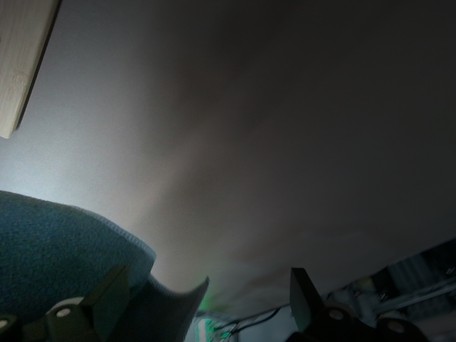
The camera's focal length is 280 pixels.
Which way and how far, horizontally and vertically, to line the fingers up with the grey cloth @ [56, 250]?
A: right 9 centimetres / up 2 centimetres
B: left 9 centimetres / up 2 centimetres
B
